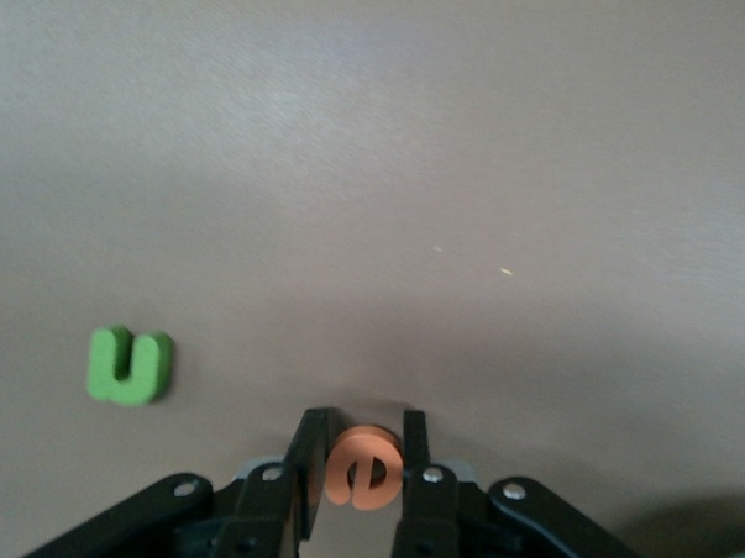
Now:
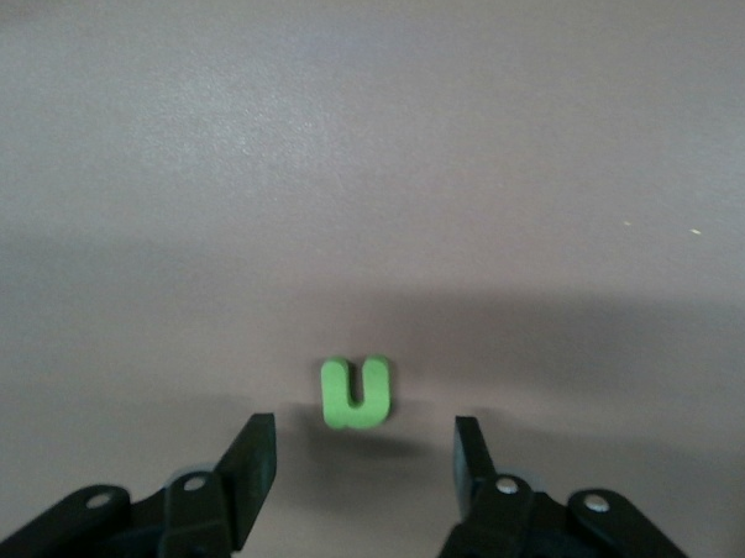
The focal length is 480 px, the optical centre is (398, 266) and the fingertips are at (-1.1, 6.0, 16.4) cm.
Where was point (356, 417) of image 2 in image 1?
[119, 391]
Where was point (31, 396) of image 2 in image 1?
out of view
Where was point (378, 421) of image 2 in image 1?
[140, 399]
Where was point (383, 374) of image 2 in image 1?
[154, 352]
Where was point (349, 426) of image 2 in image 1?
[111, 399]
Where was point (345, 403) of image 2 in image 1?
[110, 375]
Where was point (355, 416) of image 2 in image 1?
[118, 390]
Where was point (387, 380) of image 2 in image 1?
[157, 359]
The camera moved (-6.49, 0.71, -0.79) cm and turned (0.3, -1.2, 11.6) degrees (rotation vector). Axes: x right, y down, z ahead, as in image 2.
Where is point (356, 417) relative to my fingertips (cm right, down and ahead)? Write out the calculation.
Same point in image 1: (119, 391)
Lens distortion: small
Without the rotation = (119, 391) rotated by (-0.3, 1.2, -11.6) degrees = (162, 444)
Parallax in x = 162 - 356 = -194 px
Pixels from centre = 162 - 398 = -236 px
Depth = (focal length × move right - pixels from centre × move ahead) / parallax = (480 × (-6.49) - (-236) × (-0.79)) / (-194) = (-3115.2 - 186.44) / (-194) = -3301.64 / (-194) = 17.0 cm
Right of the camera = (x - centre x) × depth / focal length = (356 - 398) × 17.0 / 480 = -1.5 cm
Down from the camera = (y - centre y) × depth / focal length = (417 - 266) × 17.0 / 480 = 5.3 cm
Offset = (right, down, depth) - fingertips = (-1.5, 5.3, 17.0) - (-1.1, 6.0, 16.4) = (-0.4, -0.7, 0.6) cm
Is that point where the fingertips would close? maybe
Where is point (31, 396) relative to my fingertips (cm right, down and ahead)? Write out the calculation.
Same point in image 1: out of view, so can't triangulate
Depth by eye ≈ 18.1 cm
Right of the camera ≈ -14.0 cm
Down from the camera ≈ 5.0 cm
Offset = (right, down, depth) - fingertips = (-14.0, 5.0, 18.1) - (-1.1, 6.0, 16.4) = (-12.9, -1.0, 1.7) cm
Is that point where the fingertips would close? no
